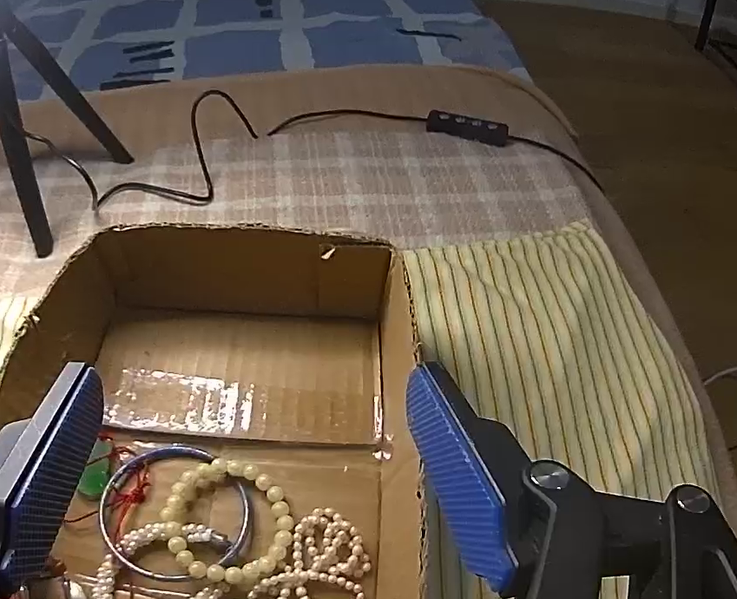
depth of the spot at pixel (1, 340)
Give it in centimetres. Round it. 27 centimetres.
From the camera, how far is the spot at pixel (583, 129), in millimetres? 1057 millimetres.
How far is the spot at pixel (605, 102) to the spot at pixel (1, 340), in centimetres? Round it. 128 centimetres.
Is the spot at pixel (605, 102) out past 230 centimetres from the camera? No.
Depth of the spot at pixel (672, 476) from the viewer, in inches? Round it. 10 inches.
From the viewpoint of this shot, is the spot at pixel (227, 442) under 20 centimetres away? No.
